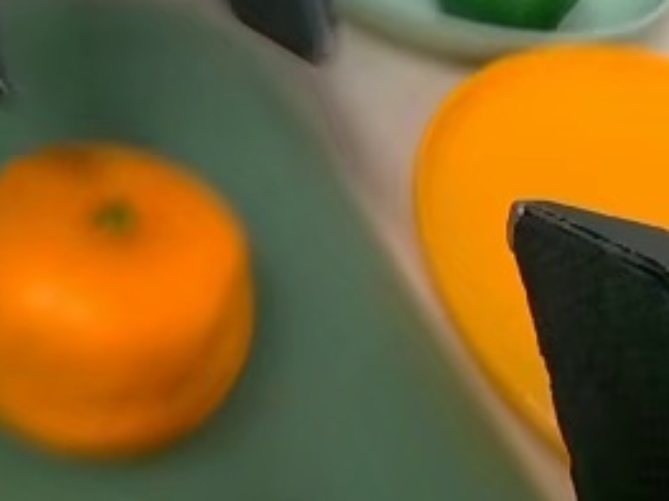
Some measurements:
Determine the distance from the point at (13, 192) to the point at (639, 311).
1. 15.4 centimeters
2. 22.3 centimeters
1. 15.4 centimeters
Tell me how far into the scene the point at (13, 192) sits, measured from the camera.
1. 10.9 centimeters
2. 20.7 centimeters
2. 20.7 centimeters
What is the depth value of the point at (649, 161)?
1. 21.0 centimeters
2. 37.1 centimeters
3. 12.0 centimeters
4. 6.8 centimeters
2. 37.1 centimeters
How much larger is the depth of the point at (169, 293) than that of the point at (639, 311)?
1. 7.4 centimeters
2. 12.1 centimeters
2. 12.1 centimeters
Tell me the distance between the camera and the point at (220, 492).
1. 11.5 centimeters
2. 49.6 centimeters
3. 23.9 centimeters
3. 23.9 centimeters
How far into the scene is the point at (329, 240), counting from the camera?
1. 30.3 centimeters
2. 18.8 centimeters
1. 30.3 centimeters
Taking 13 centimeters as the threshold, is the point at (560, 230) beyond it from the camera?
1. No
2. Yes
1. No
